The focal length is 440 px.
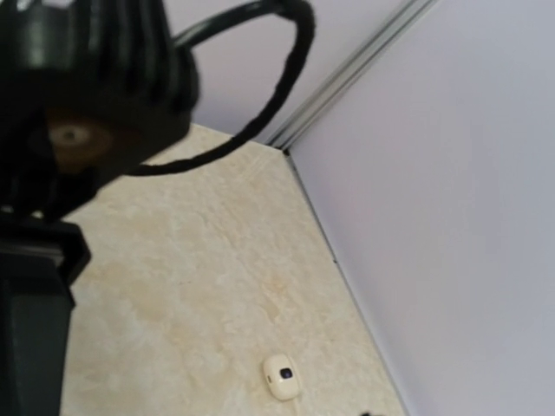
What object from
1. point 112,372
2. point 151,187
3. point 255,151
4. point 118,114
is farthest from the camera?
point 255,151

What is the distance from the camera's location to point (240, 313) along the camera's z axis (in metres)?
0.53

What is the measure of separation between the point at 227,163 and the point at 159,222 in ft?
0.70

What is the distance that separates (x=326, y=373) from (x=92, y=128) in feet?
1.81

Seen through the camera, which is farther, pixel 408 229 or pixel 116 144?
pixel 408 229

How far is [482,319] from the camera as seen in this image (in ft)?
1.95

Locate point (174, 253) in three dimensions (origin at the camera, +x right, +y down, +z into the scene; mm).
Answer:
(-116, 53, 516)

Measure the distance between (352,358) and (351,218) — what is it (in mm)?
259

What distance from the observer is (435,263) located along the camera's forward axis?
0.66 meters

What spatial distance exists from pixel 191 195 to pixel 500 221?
441 millimetres

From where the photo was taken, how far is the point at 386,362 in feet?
2.20

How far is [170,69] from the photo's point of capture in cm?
6.7

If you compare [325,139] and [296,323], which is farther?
[325,139]

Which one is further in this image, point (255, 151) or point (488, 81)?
point (255, 151)

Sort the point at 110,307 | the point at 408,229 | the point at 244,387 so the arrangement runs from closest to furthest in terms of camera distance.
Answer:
the point at 110,307 < the point at 244,387 < the point at 408,229

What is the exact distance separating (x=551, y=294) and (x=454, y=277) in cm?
14.3

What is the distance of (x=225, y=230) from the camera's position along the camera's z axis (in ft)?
1.98

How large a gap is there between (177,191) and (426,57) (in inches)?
18.42

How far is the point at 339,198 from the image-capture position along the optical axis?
0.80 meters

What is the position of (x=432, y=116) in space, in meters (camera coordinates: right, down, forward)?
(0.259, -0.149, 0.689)

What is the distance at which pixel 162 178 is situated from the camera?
22.96 inches

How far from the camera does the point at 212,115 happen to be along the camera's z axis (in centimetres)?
79.4

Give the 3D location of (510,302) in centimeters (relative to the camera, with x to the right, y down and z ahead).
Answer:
(33.2, 13.3, 56.9)
